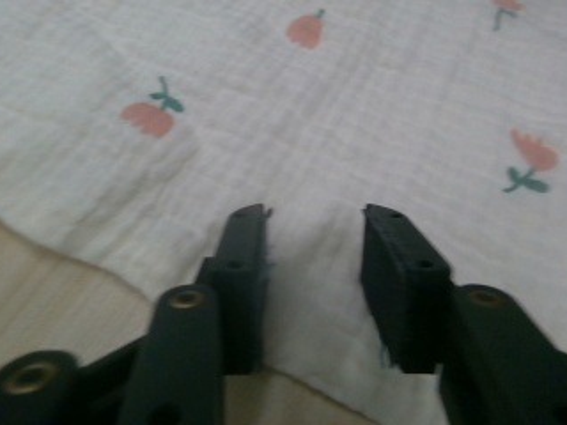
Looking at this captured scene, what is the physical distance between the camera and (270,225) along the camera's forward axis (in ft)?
0.386

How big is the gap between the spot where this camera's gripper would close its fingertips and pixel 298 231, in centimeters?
0.6

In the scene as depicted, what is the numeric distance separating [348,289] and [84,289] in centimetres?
7.4

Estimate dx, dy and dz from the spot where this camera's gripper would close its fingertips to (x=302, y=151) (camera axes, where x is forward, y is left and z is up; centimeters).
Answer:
(1.8, 0.2, 2.7)

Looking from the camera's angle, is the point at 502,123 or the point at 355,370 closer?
the point at 355,370

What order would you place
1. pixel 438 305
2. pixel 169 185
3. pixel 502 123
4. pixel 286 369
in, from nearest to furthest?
pixel 438 305 < pixel 286 369 < pixel 169 185 < pixel 502 123

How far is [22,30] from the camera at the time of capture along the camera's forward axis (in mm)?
143

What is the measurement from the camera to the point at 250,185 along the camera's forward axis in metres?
0.123

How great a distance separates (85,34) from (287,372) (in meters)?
0.143

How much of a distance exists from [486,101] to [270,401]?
133 millimetres

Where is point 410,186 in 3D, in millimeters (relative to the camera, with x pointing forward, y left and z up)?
(129, -42, 9)

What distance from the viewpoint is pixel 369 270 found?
0.089 metres

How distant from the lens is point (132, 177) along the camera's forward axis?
120mm

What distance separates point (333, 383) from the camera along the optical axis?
0.328ft

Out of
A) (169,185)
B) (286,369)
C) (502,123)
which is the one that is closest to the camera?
(286,369)

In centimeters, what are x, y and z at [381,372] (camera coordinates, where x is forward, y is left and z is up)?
(10.2, -2.6, -4.3)

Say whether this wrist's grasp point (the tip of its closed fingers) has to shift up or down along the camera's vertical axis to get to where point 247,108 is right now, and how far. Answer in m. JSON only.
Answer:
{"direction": "up", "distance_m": 0.043}

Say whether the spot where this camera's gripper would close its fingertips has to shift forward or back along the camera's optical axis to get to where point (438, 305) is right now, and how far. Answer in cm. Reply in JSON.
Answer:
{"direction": "back", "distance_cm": 4.1}

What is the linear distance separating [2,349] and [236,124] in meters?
0.094

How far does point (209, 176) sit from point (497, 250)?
3.69 inches

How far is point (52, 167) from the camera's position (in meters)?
0.119

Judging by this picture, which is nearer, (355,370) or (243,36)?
(355,370)

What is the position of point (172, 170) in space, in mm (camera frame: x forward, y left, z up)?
(123, 36, 13)

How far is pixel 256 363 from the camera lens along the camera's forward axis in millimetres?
75

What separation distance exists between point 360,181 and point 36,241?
100 mm

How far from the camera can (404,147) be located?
0.136 metres

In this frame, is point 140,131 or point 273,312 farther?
point 140,131
